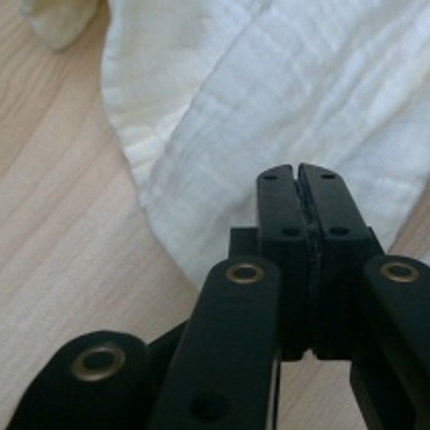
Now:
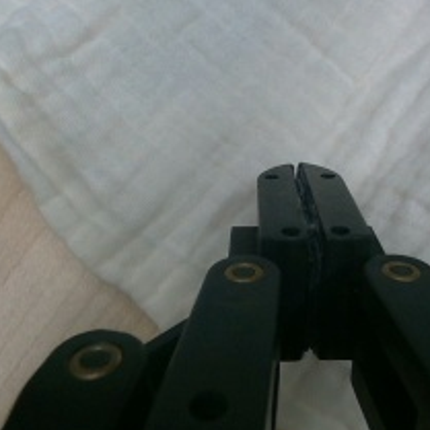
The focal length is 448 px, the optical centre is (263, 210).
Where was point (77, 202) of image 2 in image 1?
[125, 178]
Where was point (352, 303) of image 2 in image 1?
on the gripper
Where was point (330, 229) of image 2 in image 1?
on the gripper
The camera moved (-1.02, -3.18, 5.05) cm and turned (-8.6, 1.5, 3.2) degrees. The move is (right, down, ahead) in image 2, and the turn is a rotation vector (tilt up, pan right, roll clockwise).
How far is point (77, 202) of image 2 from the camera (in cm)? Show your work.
Same point in image 1: (125, 178)
Lens distortion: small
With the camera's turn undone = (125, 178) rotated by (8.6, -1.5, -3.2) degrees = (105, 117)
Disparity in y = 117 - 202 = -85 px
Pixels from centre = 117 - 210 = -93 px
Depth = (focal length * move down - pixels from centre * move ahead) / disparity = (448 * (-3.18) - (-93) * 5.05) / (-85) = (-1424.64 - (-469.65)) / (-85) = -954.99 / (-85) = 11.2 cm
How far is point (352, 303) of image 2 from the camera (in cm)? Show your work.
Same point in image 1: it moves with the camera, so can't triangulate
Estimated depth ≈ 8.2 cm
